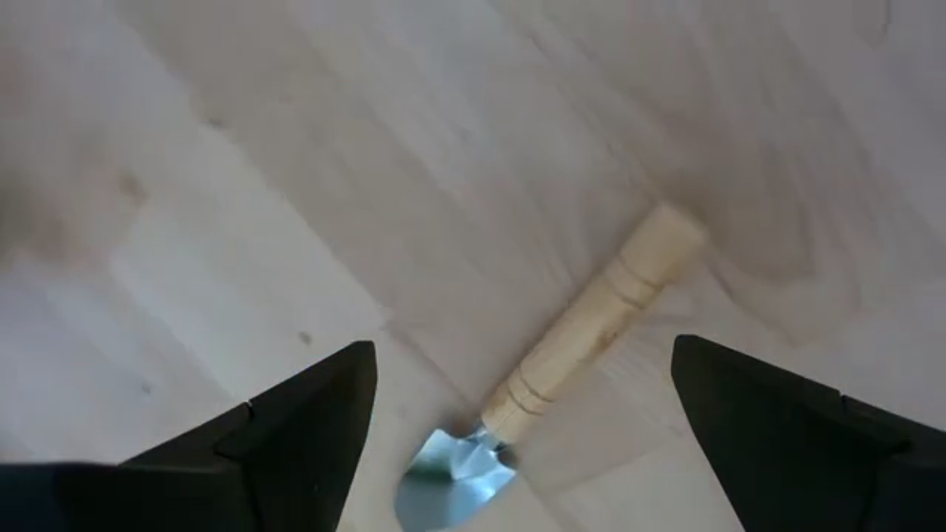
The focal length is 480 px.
the wooden handle - width:
1.6 cm
camera-to-trowel distance:
17.8 cm
depth at the wooden handle:
13.1 cm
line length the wooden handle at column 665, row 243 to the trowel at column 461, row 470:
11.1 cm
